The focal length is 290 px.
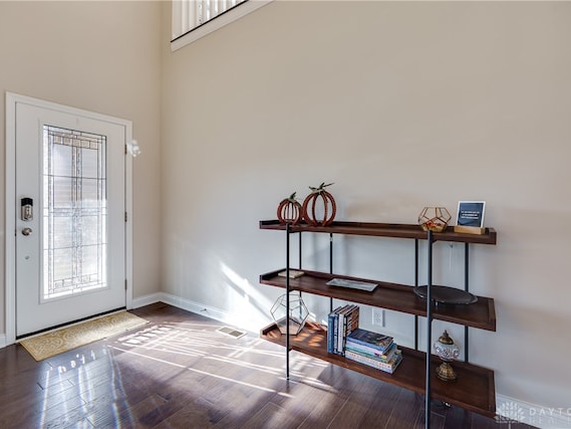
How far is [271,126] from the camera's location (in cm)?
255

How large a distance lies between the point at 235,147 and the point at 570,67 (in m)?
2.33

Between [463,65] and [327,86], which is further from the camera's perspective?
[327,86]

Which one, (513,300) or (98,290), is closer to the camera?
(513,300)

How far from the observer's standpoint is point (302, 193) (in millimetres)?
2379

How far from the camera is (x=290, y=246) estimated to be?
8.24 ft

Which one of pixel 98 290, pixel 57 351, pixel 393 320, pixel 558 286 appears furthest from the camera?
pixel 98 290

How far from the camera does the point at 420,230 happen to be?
1.76 metres

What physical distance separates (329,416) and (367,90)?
6.83 feet

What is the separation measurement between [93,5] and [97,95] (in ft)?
2.89

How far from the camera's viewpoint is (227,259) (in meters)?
2.94

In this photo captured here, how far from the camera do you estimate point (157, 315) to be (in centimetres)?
313

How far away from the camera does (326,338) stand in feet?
6.85

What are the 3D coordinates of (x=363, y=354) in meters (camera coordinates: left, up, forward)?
(-0.47, -0.84, 1.78)

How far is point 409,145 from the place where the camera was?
75.4 inches

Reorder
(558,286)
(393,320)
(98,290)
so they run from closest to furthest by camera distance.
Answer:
(558,286)
(393,320)
(98,290)

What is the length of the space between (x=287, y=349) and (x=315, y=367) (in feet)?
1.14

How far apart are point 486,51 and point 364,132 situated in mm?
789

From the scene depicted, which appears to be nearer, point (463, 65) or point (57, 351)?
point (463, 65)

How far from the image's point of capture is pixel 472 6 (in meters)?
1.71

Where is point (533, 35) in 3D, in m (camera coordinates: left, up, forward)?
(-1.32, 0.95, 1.57)

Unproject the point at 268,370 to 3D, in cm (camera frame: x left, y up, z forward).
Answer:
(12, -113, 214)

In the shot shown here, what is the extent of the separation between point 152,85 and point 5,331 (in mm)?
2790
